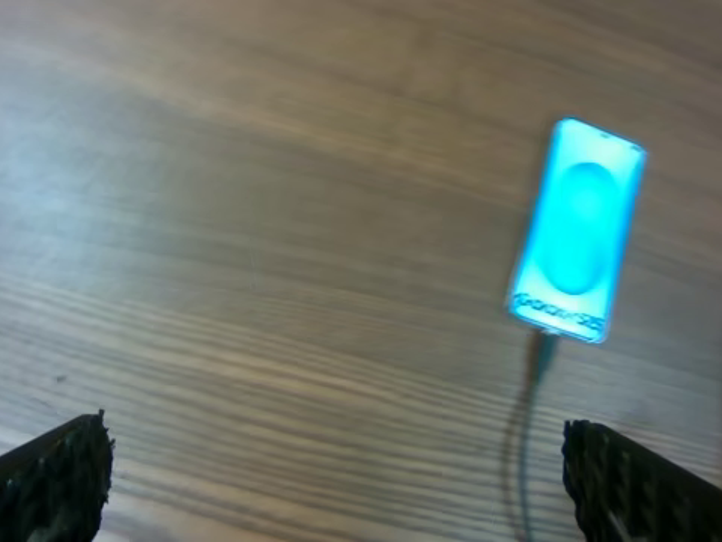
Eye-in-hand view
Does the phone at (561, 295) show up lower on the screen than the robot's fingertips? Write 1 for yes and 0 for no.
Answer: 0.
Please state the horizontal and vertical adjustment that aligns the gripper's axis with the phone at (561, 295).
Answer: Move the gripper 147 mm to the right and 88 mm down.
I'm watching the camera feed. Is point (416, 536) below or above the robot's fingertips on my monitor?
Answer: In the shot, point (416, 536) is below the robot's fingertips.
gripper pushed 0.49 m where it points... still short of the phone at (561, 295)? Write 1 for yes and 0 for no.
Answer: 0
